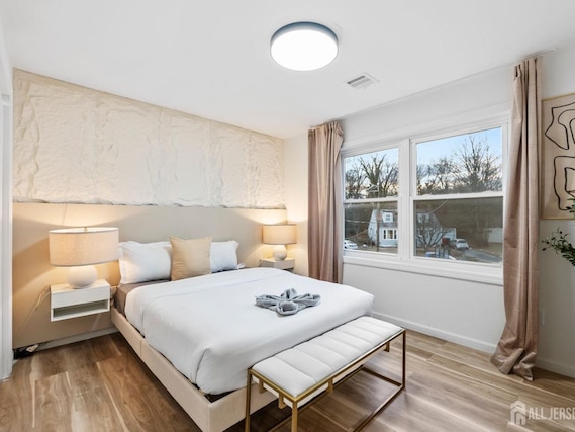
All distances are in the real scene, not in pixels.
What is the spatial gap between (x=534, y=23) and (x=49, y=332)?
4.47 metres

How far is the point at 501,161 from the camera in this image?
2.58 metres

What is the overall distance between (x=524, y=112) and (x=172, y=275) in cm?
338

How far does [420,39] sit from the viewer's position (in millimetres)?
2021

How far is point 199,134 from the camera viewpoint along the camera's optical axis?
11.8 ft

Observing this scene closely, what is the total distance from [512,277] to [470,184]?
3.14 ft

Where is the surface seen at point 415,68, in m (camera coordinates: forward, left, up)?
(2.40, -1.09, 1.25)

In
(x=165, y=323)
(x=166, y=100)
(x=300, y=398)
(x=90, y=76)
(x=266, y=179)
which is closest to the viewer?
(x=300, y=398)

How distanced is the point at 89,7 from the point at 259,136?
2569mm

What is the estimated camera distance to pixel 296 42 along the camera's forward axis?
6.43 ft

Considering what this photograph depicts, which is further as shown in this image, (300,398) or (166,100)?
(166,100)

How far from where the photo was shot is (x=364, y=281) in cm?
346

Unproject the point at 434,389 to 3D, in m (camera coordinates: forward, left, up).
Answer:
(2.01, -1.04, -1.23)

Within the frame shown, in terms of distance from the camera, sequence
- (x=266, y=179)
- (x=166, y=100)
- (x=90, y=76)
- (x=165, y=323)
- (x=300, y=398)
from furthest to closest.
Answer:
(x=266, y=179) → (x=166, y=100) → (x=90, y=76) → (x=165, y=323) → (x=300, y=398)

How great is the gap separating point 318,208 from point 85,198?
259 cm

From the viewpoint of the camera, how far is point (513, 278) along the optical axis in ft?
7.42

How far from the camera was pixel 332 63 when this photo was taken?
2.35 meters

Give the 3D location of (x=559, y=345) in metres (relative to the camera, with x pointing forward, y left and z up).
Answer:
(2.17, -2.11, -1.00)

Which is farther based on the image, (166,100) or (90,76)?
(166,100)

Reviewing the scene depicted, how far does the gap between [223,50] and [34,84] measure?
5.89 feet

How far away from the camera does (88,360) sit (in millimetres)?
2433

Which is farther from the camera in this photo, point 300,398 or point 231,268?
point 231,268

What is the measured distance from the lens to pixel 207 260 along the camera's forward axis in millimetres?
3062
